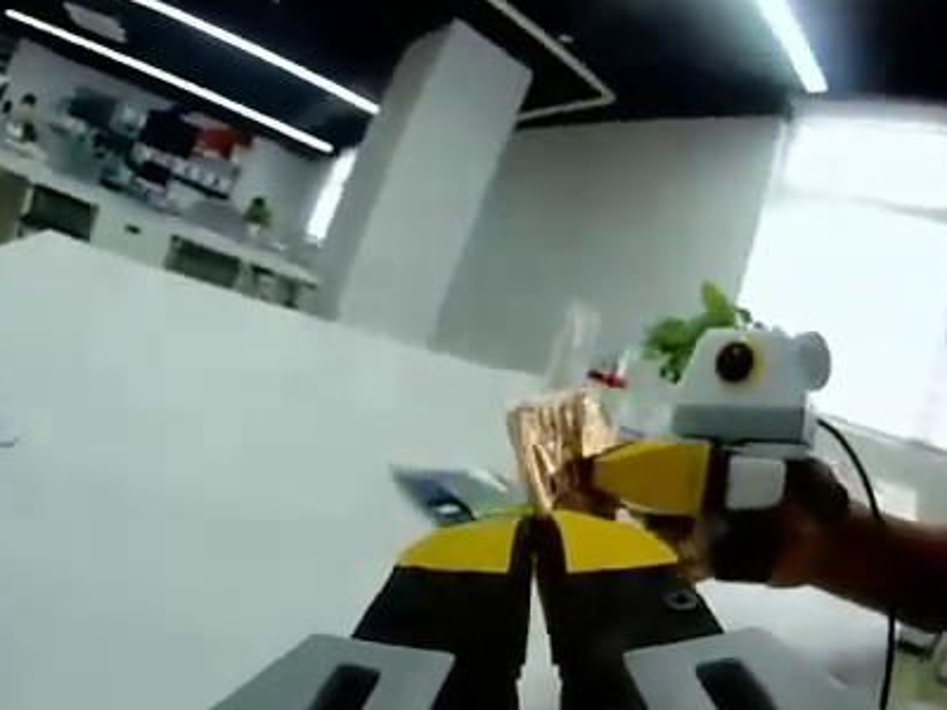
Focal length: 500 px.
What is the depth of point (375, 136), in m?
3.12
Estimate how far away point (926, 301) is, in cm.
187.2
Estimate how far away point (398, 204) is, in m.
2.88
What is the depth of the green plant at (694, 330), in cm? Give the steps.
Actual span ≈ 23.4 cm
Edge pixels: (658, 361), (731, 300)
Apparent span = sqrt((731 - 658)^2 + (361 - 300)^2) = 95 px
Depth = focal length * actual span / apparent span = 500 * 23.4 / 95 = 123.2 cm
